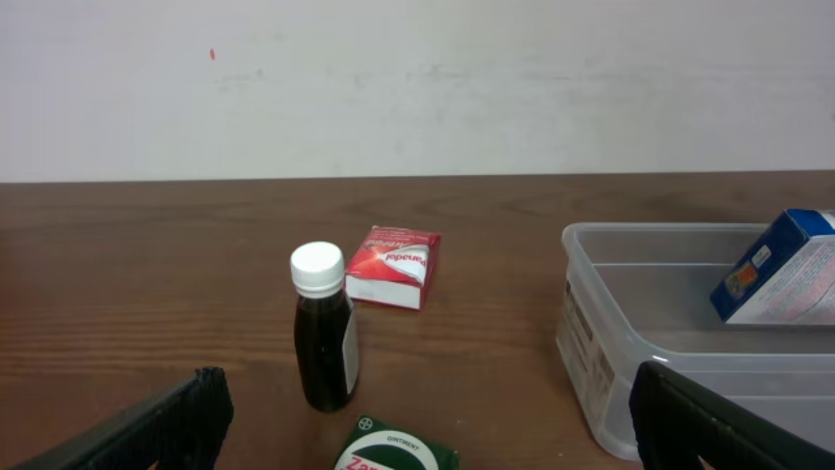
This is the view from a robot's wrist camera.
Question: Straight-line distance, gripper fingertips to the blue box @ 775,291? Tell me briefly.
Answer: It measures 31.1 cm.

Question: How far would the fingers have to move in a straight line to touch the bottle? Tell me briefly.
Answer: 16.5 cm from the fingertips.

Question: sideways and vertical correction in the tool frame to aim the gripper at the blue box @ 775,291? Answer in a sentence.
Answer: It's 24.3 cm to the right and 8.9 cm down in the gripper's frame.

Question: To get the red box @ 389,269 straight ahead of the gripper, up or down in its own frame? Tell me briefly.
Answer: Move the gripper down.

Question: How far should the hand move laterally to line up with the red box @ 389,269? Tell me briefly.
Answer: Should be 2.8 cm to the left.

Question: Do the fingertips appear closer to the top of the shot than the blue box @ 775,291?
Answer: No.

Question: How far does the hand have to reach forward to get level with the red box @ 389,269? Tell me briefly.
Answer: 24.6 cm along the approach axis.

